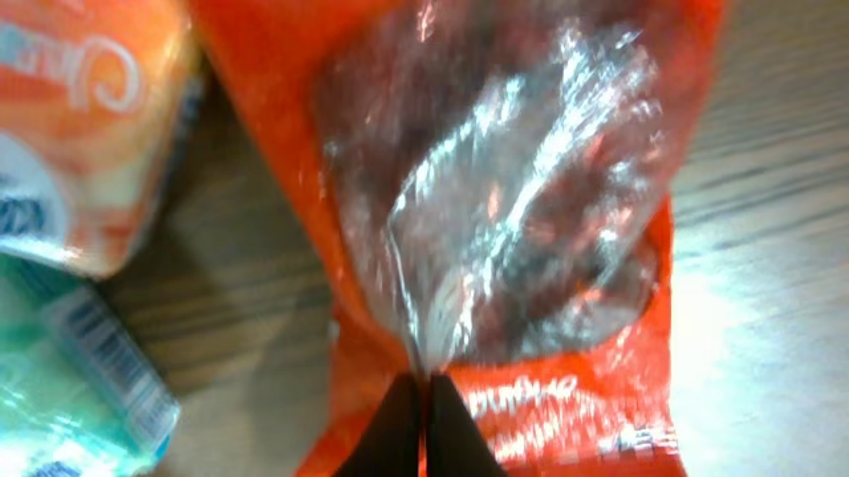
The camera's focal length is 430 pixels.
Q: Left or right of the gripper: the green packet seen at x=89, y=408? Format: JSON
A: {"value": "left"}
